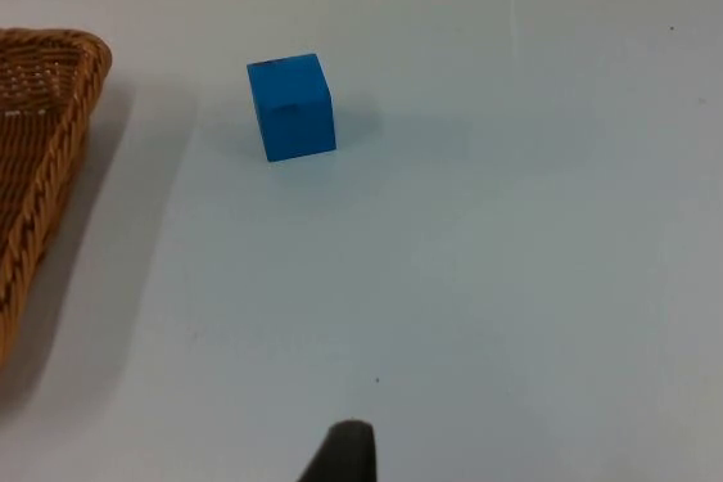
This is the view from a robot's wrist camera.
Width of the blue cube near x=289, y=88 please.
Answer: 5.0 cm
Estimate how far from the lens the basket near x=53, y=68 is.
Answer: 55.3 cm
